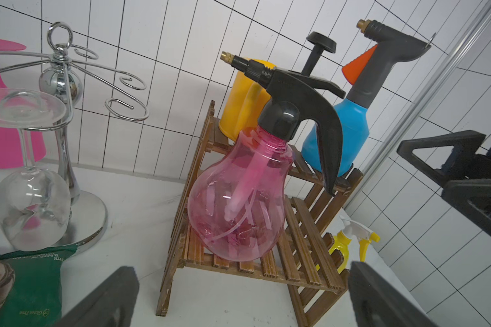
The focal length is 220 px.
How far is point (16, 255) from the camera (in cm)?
31.2
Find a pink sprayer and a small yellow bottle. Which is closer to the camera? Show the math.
Pink sprayer: pixel (237, 214), depth ≈ 28.0 cm
Small yellow bottle: pixel (356, 229), depth ≈ 48.6 cm
Depths: 28.0 < 48.6
Answer: pink sprayer
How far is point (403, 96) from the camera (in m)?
0.744
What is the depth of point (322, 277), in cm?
36.9
